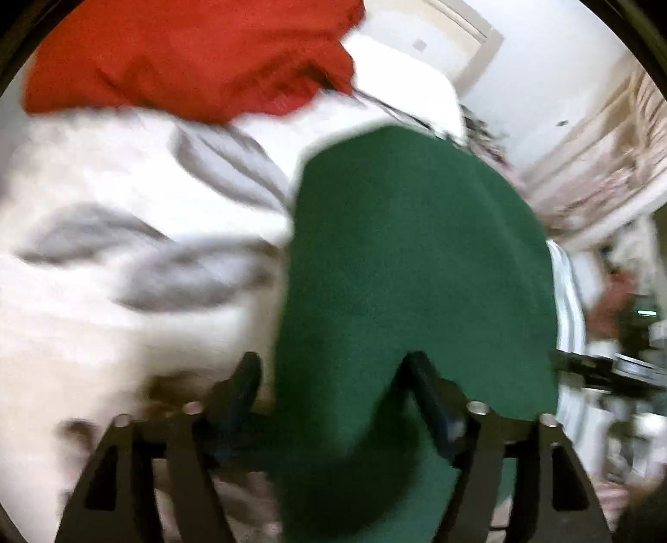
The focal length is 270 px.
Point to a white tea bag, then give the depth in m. There isn't a white tea bag in this view.
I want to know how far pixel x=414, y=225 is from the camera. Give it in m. 0.126m
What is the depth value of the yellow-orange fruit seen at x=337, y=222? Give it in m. I don't see a yellow-orange fruit.
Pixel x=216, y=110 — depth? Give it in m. 0.305m
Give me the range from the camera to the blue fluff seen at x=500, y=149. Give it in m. I can't see the blue fluff here.
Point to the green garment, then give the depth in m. x=417, y=272, 0.119m
